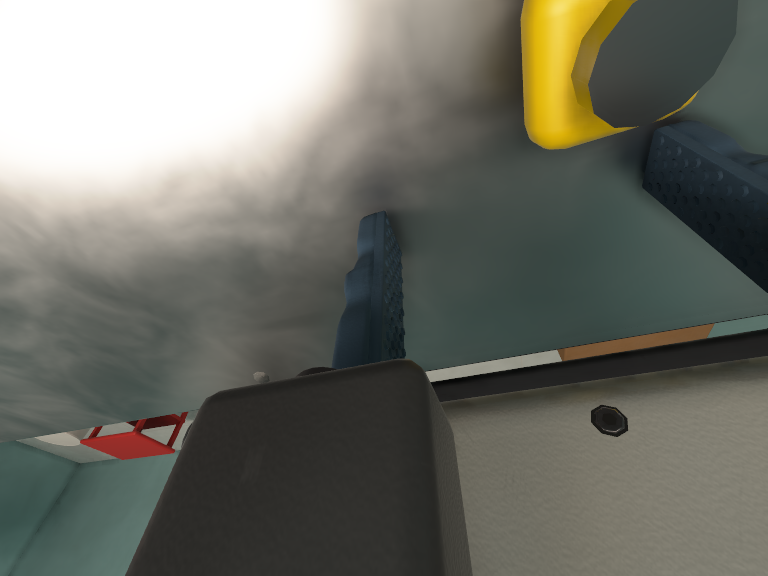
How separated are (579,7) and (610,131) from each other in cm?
2.9

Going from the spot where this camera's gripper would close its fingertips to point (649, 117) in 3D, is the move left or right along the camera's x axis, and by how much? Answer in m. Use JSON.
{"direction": "right", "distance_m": 0.050}

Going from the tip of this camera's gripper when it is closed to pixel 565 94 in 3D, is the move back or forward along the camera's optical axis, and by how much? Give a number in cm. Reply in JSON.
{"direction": "back", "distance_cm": 6.3}

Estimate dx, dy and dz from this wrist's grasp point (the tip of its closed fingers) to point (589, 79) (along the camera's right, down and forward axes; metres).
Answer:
(0.035, -0.016, -0.073)

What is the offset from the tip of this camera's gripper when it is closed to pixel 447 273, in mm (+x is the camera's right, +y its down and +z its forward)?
(25, 17, 16)

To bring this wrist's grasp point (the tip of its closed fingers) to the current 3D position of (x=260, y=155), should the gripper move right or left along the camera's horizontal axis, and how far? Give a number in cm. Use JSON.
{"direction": "left", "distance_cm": 4.9}

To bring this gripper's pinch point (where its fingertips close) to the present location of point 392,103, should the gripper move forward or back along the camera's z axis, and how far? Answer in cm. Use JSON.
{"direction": "back", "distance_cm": 3.3}

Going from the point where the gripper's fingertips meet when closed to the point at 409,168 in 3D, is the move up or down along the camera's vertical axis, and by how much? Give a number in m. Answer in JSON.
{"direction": "up", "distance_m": 0.019}

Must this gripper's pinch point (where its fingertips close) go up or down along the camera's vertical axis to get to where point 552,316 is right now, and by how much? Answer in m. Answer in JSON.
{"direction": "down", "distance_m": 0.039}

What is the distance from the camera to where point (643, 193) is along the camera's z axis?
0.122 m

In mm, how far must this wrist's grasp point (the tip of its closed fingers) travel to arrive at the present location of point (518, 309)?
81

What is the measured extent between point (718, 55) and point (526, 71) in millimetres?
33

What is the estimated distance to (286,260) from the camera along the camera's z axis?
14.7 cm

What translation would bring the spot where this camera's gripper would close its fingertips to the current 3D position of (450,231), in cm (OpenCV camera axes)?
(2.3, 0.0, 0.0)

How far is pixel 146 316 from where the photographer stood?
17.5 centimetres

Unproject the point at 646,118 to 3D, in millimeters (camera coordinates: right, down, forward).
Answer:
(55, -35, 67)

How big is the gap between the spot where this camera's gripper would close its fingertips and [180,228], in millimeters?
91

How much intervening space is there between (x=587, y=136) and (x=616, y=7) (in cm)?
2.5

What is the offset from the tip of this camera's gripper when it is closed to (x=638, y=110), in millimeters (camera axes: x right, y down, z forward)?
(47, -12, -69)

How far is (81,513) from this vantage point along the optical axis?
2759 mm
